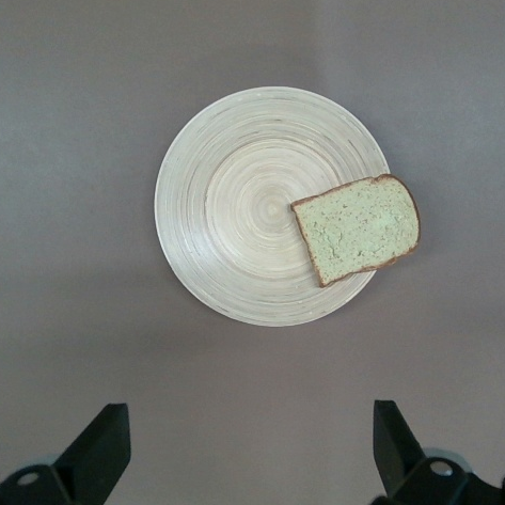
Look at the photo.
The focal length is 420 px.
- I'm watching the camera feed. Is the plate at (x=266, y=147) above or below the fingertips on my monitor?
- The plate at (x=266, y=147) appears above the fingertips in the shot.
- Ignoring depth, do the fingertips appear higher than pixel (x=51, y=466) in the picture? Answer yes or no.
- Yes.
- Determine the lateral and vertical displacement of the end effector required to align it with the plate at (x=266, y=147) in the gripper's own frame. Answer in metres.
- It's 0.008 metres left and 0.165 metres up.
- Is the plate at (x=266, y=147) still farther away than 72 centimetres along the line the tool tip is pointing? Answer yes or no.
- no
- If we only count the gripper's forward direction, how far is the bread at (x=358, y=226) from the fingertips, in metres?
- Approx. 0.352 metres.
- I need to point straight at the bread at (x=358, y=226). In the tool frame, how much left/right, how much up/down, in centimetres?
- It's 10.6 centimetres right and 6.4 centimetres up.
